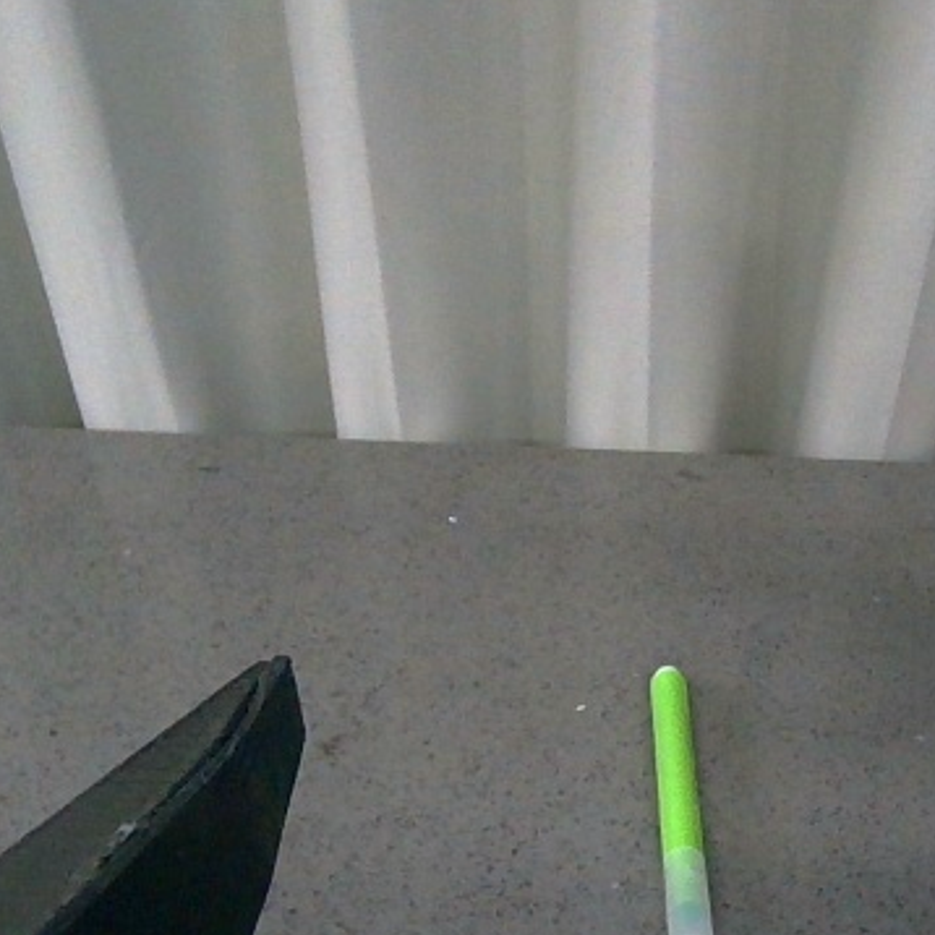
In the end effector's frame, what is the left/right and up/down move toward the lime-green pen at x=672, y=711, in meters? Move the gripper 0.02 meters right and 0.24 meters down.
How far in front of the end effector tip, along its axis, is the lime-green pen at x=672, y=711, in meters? 0.26 meters along the approach axis.
